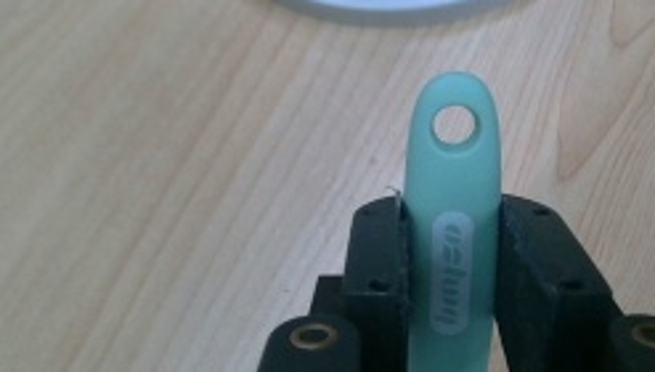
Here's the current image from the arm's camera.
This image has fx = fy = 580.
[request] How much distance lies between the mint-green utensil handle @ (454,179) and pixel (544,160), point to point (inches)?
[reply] About 4.8 inches apart.
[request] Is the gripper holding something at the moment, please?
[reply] Yes, it is.
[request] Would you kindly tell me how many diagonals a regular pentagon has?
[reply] A regular pentagon has five diagonals.
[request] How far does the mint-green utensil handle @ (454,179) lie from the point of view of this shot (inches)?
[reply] I'd estimate 3.8 inches.
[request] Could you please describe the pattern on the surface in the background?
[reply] It has a light wood-grain pattern with streaky lines.
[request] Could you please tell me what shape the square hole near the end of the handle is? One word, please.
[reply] Round.
